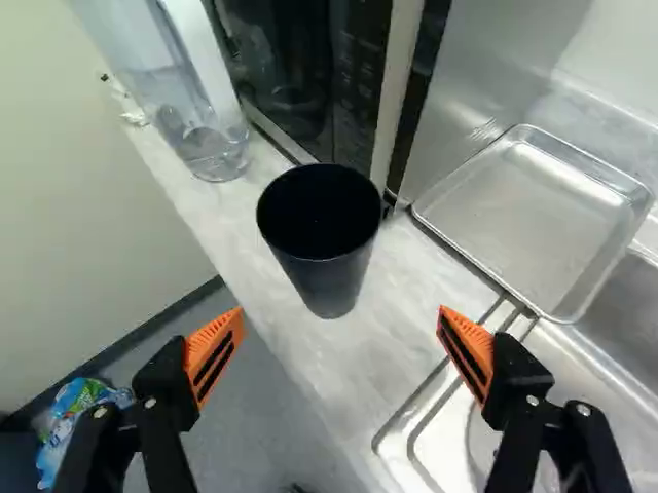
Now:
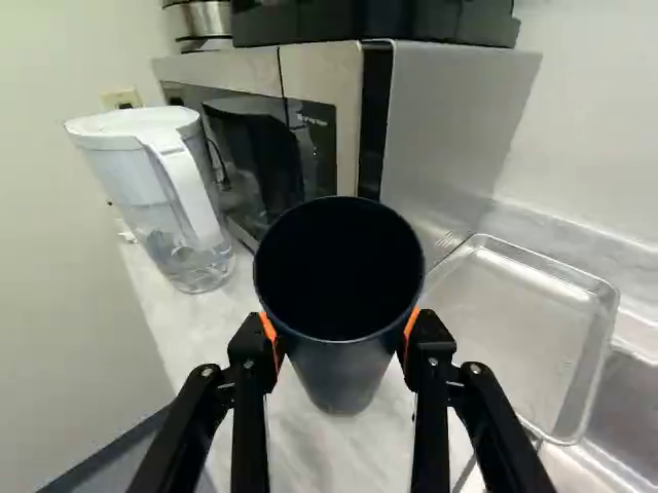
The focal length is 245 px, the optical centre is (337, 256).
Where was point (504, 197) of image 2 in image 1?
[565, 77]
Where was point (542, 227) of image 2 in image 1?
[597, 120]
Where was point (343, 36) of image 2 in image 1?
out of view
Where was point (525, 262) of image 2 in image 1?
[566, 160]
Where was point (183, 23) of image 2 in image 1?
out of view
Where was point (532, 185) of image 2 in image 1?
[601, 64]
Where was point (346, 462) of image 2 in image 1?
[368, 324]
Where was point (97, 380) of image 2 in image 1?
[134, 265]
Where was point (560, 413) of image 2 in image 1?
[561, 300]
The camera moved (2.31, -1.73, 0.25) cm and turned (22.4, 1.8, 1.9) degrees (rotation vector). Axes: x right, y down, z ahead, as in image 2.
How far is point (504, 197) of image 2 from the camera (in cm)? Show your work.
Same point in image 1: (565, 77)
Lens distortion: too large to triangulate
Depth ≈ 48.5 cm
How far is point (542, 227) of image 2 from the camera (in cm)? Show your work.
Same point in image 1: (597, 120)
Lens distortion: too large to triangulate
Depth ≈ 44.7 cm
